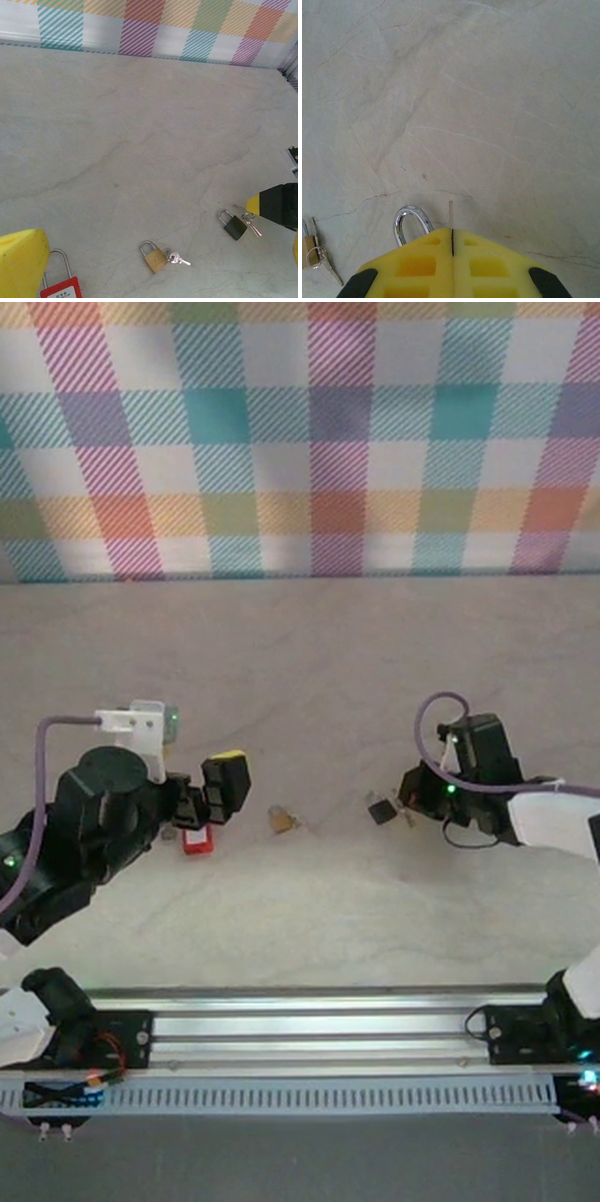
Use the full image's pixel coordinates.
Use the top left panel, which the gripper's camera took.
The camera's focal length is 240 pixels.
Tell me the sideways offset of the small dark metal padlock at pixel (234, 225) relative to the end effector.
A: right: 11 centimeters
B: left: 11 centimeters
A

